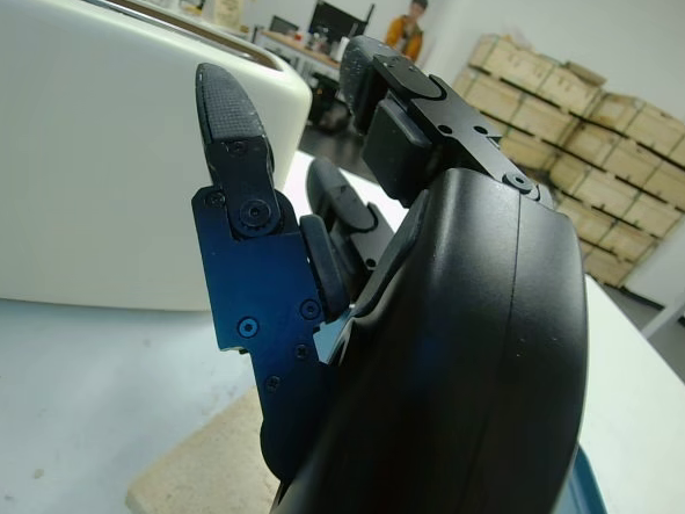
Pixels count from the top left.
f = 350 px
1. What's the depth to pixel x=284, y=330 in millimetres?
Somewhere near 70 mm.
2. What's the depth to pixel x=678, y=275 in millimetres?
Somewhere near 2805 mm.
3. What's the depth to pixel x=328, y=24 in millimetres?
Somewhere near 3456 mm.
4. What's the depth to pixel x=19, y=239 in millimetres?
Somewhere near 170 mm.
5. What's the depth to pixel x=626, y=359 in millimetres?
Somewhere near 479 mm.
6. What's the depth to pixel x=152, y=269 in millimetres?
Somewhere near 204 mm.
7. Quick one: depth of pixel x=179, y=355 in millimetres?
Depth: 210 mm.
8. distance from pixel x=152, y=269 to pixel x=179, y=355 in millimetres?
About 54 mm, straight-line.
